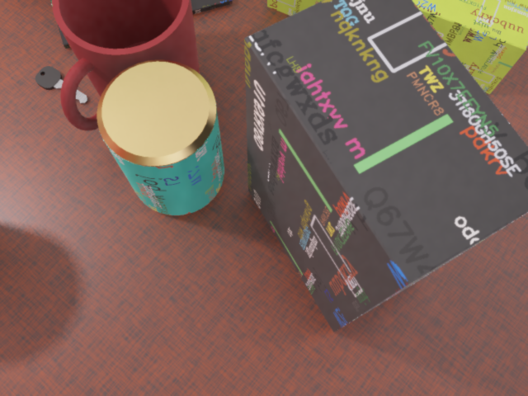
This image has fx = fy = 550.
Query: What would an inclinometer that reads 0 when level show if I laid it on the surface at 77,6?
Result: 89°
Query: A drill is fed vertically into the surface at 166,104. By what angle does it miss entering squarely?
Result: 0°
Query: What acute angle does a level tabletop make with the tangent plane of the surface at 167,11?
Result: 88°
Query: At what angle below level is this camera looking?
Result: 71°
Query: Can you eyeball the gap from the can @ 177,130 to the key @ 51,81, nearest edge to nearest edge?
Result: 6.5 cm
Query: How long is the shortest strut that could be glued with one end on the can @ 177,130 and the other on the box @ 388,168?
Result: 2.1 cm
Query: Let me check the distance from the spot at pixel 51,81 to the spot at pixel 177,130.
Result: 19.1 cm
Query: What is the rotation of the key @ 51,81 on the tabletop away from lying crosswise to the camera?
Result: 33°
